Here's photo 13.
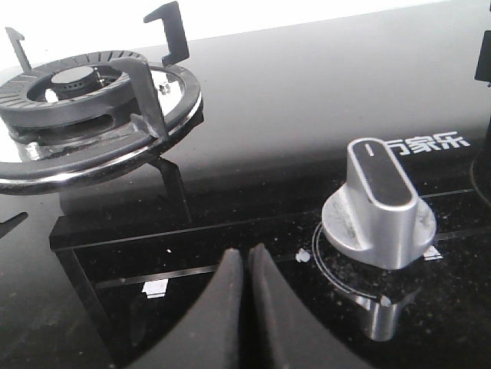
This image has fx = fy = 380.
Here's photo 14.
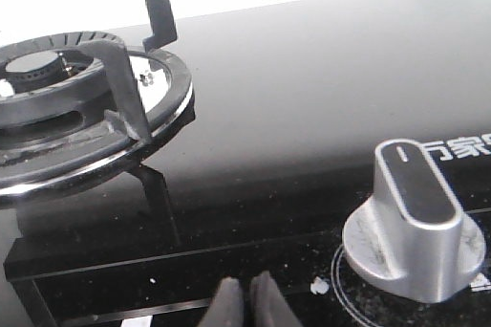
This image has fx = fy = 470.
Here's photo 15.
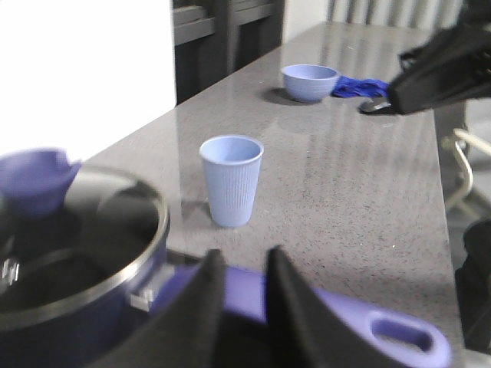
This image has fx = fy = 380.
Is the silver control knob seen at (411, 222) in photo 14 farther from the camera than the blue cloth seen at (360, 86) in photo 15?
No
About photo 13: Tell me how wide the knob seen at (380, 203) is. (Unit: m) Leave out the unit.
0.037
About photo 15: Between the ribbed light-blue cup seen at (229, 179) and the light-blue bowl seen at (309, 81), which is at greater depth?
light-blue bowl
